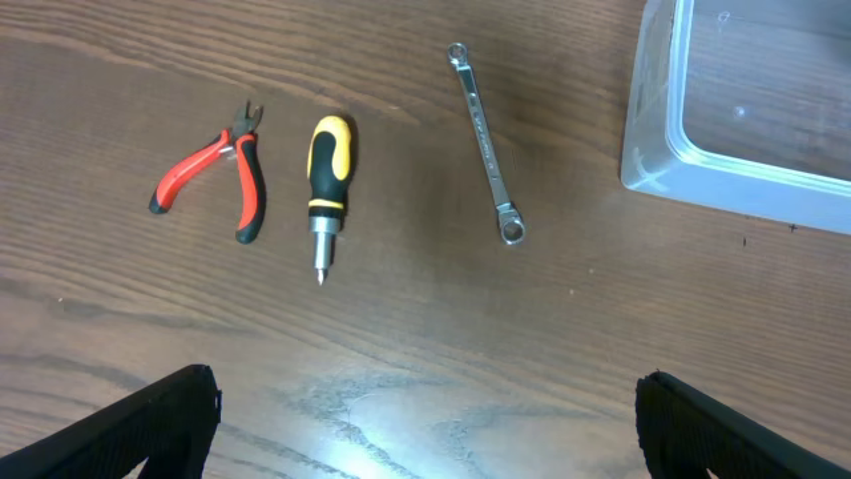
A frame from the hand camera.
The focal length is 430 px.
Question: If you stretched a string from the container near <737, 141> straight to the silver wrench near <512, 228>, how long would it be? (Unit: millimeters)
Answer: 187 mm

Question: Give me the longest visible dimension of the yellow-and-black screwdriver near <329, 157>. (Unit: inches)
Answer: 4.2 in

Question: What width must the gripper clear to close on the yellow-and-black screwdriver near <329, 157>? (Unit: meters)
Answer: 0.024 m

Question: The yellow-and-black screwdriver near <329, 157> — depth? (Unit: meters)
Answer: 0.303 m

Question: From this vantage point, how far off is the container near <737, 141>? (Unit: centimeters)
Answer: 32.8 cm

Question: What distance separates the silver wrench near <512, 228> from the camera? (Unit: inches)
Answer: 12.6 in

